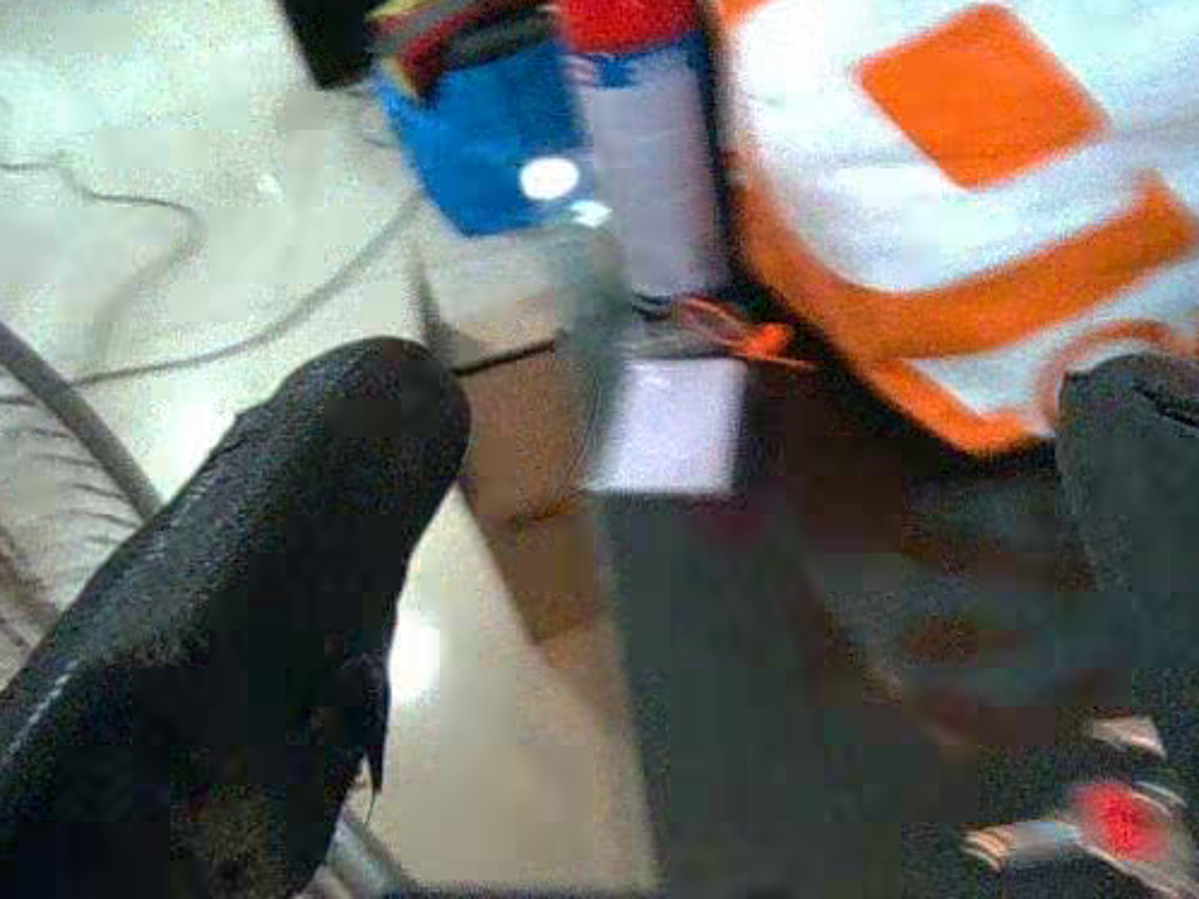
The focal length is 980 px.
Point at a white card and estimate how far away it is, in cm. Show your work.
Pixel: (673, 433)
Endpoints: (604, 426), (746, 426)
Size in the image = 746 - 604 = 142 px
Physical size ≈ 6.6 cm
Depth = focal length × physical size / size in the image = 980 × 6.6 / 142 = 45.5 cm
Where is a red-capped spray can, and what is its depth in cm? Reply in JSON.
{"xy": [633, 106], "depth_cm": 43.3}
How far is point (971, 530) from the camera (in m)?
0.373
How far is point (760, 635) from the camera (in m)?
0.358
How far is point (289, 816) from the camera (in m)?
0.069
